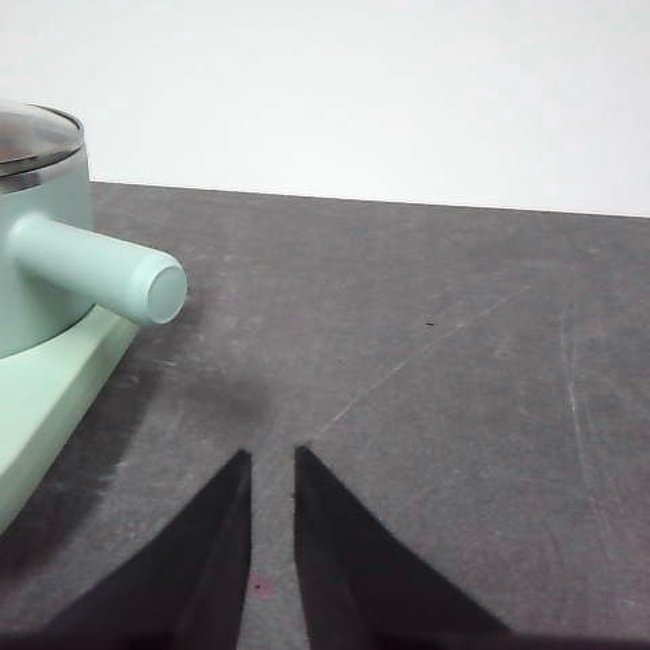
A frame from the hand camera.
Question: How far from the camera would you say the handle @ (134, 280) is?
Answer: 0.240 m

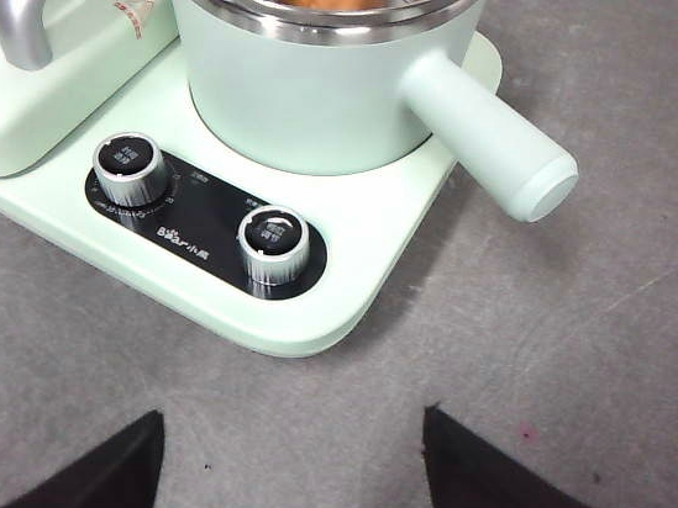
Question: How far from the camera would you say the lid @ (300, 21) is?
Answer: 0.226 m

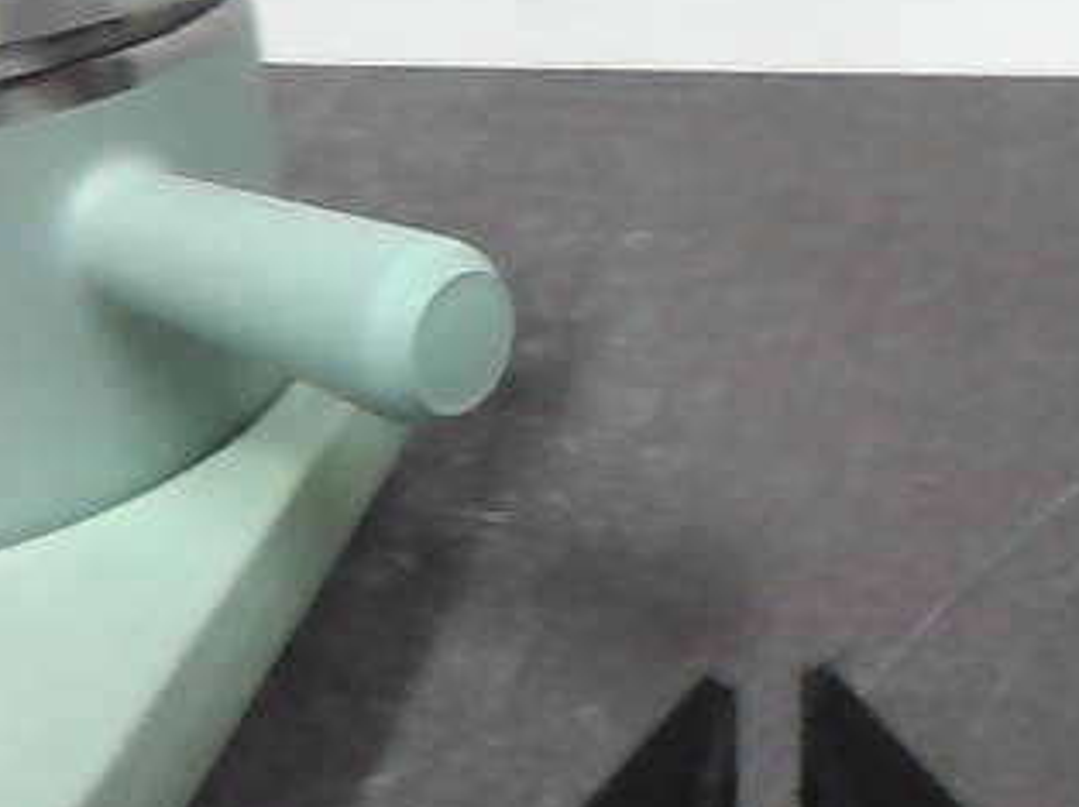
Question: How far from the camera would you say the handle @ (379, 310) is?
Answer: 0.243 m

